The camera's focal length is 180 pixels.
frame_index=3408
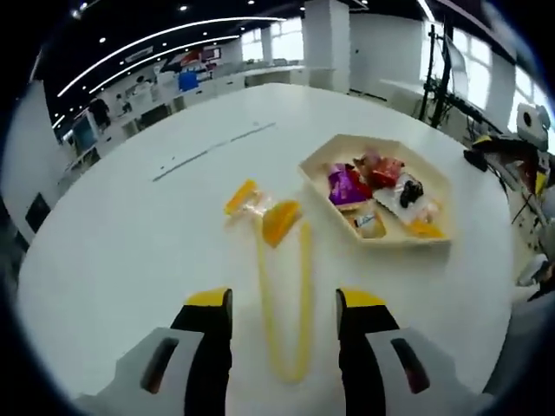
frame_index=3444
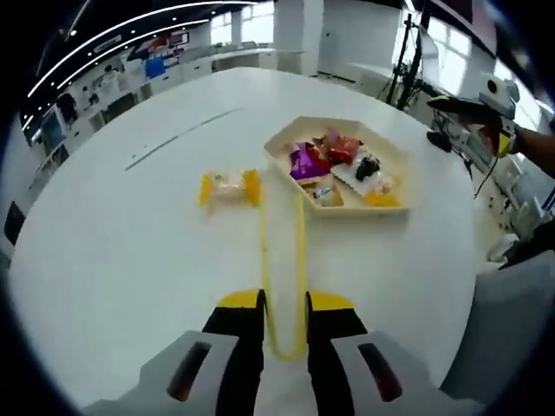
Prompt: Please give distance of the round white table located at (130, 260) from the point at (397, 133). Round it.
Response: 55 centimetres.

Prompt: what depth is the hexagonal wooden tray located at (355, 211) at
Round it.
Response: 17 centimetres.

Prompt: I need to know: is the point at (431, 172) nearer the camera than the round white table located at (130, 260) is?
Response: Nope.

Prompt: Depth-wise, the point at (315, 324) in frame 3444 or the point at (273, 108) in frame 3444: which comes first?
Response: The point at (315, 324) in frame 3444.

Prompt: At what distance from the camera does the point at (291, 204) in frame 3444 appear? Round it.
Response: 21 centimetres.

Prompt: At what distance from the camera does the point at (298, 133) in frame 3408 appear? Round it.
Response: 34 centimetres.

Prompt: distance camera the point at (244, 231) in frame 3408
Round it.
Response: 19 centimetres.

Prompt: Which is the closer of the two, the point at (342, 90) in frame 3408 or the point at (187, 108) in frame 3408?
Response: The point at (187, 108) in frame 3408.

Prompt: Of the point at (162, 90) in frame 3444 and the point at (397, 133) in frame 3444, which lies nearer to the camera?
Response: The point at (397, 133) in frame 3444.

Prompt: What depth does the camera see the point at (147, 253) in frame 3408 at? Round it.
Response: 17 centimetres.

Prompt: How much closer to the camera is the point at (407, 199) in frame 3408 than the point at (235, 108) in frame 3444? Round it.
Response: 21 centimetres.

